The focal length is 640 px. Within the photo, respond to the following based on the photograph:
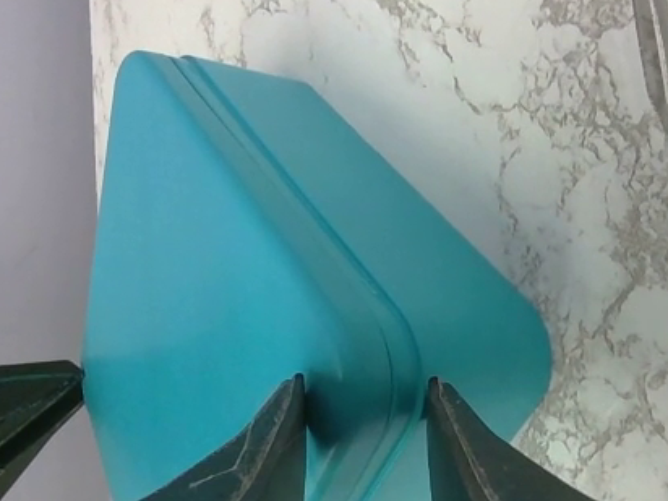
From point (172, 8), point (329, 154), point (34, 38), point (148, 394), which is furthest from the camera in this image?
point (34, 38)

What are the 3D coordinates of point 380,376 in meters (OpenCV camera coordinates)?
(0.010, 0.027, 0.136)

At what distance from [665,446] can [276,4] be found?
0.243 meters

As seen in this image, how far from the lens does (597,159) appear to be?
167 millimetres

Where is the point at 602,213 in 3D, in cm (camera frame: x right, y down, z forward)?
(7.2, -1.0, 16.5)

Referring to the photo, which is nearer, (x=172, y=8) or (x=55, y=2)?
(x=172, y=8)

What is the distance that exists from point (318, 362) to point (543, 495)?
2.85 inches

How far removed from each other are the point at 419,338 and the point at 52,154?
487 millimetres

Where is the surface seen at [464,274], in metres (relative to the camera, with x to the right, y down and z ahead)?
(0.037, 0.007, 0.178)

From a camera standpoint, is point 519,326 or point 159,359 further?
point 159,359

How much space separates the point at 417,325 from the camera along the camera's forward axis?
14.8 centimetres

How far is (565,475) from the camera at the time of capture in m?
0.171

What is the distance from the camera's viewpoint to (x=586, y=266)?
169mm

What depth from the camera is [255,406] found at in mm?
167

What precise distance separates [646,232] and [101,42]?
44.4cm

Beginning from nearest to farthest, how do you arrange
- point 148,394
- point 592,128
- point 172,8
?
point 592,128, point 148,394, point 172,8

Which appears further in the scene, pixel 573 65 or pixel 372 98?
pixel 372 98

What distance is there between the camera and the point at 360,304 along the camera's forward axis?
14.7 cm

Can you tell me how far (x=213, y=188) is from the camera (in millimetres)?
187

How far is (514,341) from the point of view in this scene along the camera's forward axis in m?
0.166

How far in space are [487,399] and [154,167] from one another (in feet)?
0.447

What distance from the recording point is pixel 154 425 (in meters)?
0.231

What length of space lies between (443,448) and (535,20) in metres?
0.134
